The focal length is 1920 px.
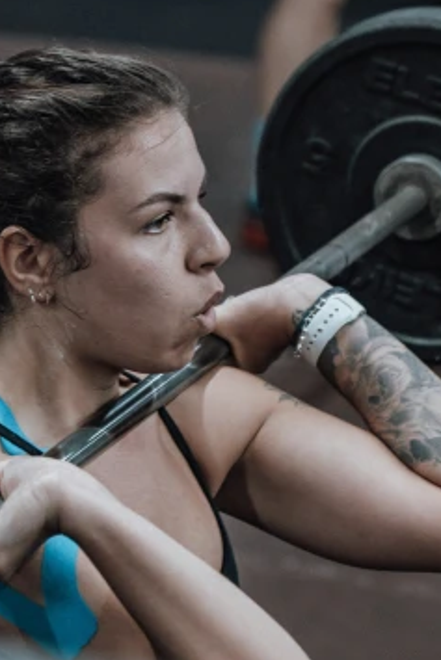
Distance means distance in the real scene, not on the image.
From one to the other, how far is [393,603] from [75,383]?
1.40 meters

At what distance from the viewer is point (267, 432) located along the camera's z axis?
1556 millimetres

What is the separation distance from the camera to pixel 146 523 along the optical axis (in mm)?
1250

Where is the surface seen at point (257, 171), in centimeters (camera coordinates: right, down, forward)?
(4, -17, 204)

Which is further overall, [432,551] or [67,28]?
[67,28]

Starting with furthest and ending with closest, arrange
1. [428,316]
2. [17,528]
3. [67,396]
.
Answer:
[428,316] → [67,396] → [17,528]

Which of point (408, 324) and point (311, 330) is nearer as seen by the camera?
point (311, 330)

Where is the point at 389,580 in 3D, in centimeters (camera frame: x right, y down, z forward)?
(24, 36, 282)

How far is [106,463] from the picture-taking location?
1472mm

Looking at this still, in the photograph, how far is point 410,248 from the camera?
1931 millimetres

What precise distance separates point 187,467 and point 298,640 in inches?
44.2

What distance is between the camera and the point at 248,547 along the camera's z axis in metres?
2.89

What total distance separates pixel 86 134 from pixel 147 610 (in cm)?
35

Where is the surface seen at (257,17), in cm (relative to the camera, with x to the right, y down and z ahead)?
(11, -91, 555)

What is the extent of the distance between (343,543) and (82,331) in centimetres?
28

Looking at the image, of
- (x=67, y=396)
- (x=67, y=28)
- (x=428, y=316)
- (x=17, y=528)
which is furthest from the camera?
(x=67, y=28)

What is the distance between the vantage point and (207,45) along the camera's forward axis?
17.2ft

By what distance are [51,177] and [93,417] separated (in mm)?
184

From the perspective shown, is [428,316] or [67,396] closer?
[67,396]

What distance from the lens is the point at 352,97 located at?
1.98m

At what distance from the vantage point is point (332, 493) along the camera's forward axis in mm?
1524

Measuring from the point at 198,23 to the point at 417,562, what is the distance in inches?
161

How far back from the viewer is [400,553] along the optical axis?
4.94ft
